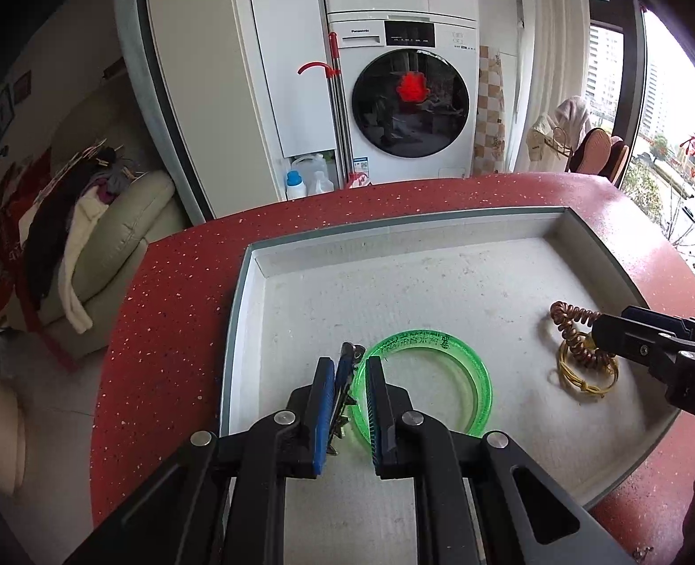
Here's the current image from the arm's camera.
<question>Would you say the point at (210,305) sits under 50 cm away from the camera?
[A] No [B] Yes</question>
<answer>[B]</answer>
<question>Identify whichever of the point at (302,190) and the point at (368,230) lies farther from the camera.
[A] the point at (368,230) [B] the point at (302,190)</question>
<answer>[B]</answer>
<question>Compute the depth of the point at (466,377) in camera coordinates.
[A] 14.0 cm [B] 21.2 cm</question>
<answer>[A]</answer>
<question>what depth is the point at (425,435) at
[A] 6.4 cm [B] 3.2 cm</question>
<answer>[A]</answer>
<question>Need to know the nearer one: the point at (460,388) or the point at (410,508).
[A] the point at (460,388) [B] the point at (410,508)</question>
<answer>[B]</answer>
